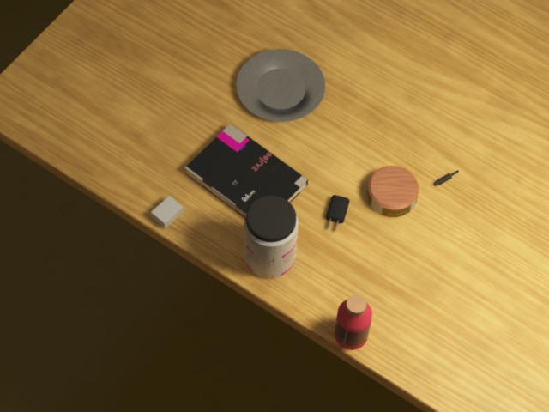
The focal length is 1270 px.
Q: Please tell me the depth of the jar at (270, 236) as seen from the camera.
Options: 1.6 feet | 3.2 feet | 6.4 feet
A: 6.4 feet
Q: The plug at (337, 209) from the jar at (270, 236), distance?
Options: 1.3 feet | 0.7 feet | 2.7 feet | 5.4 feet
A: 0.7 feet
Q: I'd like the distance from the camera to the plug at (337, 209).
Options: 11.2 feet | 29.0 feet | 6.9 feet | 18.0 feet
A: 6.9 feet
